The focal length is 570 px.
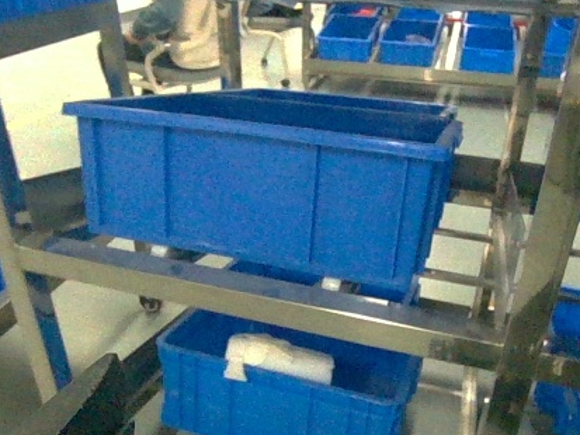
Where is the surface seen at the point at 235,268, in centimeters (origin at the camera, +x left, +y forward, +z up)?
(9.8, 102.9, -9.3)

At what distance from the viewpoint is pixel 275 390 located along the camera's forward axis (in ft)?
2.932

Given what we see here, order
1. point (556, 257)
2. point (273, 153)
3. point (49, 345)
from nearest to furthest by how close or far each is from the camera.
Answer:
point (556, 257) → point (273, 153) → point (49, 345)

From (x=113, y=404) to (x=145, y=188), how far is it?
0.661 m

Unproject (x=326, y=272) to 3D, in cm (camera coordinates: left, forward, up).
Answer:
(-4.4, 67.7, -6.7)

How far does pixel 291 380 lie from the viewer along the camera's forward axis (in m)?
0.878

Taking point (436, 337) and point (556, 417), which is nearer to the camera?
point (436, 337)

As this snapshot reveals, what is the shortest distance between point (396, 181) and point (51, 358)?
1.925 feet

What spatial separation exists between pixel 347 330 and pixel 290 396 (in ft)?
1.007

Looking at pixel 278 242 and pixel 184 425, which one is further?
pixel 184 425

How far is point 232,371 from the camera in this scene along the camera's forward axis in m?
0.906

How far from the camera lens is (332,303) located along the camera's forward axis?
63.9 centimetres

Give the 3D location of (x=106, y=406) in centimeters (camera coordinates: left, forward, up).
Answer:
(2.9, 8.8, -3.0)

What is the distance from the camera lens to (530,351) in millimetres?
558

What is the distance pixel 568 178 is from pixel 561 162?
0.053 ft

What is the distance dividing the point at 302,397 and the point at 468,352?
0.364 metres

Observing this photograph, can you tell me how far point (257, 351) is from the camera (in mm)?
903

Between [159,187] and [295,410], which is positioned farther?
[295,410]

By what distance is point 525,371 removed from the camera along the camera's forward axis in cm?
57.1

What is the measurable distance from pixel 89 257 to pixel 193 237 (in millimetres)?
134

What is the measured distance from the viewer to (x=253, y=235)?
0.695m

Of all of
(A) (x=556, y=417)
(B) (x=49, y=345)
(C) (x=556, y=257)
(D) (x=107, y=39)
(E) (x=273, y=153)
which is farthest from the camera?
(D) (x=107, y=39)

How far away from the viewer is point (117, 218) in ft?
2.493
